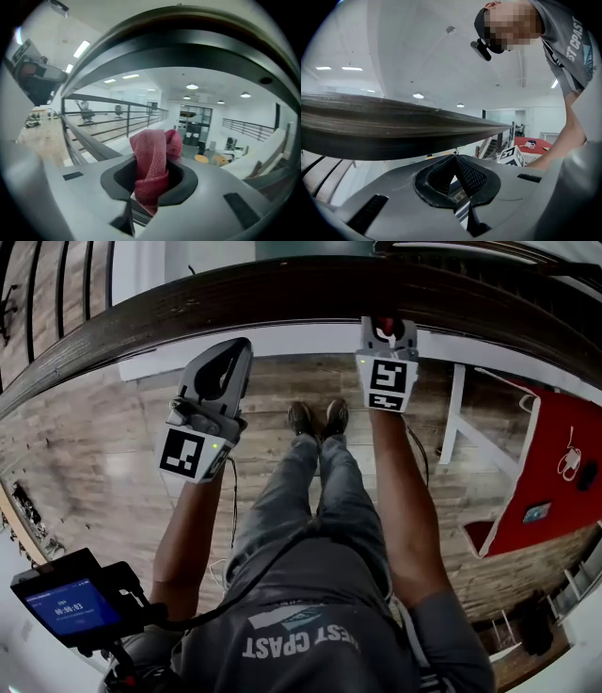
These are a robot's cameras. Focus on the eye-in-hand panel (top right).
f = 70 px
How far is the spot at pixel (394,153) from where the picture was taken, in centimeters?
about 13.3 centimeters
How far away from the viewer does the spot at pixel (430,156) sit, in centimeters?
about 571.5 centimeters
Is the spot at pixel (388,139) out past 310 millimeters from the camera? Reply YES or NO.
NO
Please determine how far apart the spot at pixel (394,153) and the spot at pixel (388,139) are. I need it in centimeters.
about 3.7 centimeters
